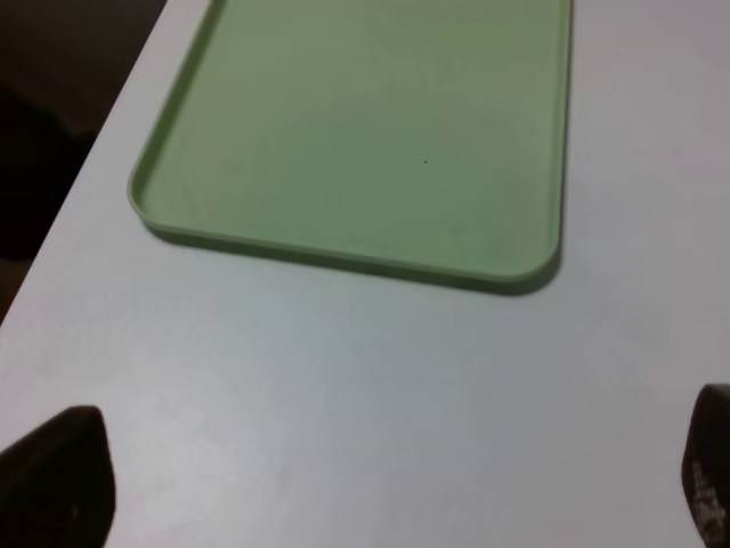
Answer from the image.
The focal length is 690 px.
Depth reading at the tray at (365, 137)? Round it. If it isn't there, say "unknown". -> 16in
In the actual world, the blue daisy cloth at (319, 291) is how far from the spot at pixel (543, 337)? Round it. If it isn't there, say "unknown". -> unknown
